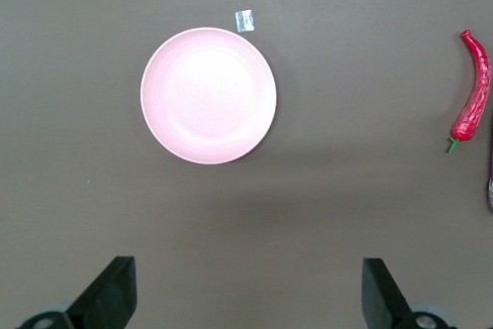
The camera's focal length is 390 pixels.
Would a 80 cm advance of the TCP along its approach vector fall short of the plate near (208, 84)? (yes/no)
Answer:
no
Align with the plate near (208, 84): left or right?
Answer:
I'm going with left.
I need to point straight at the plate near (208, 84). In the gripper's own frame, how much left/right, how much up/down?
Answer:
Go 8.8 cm to the left and 8.0 cm up.
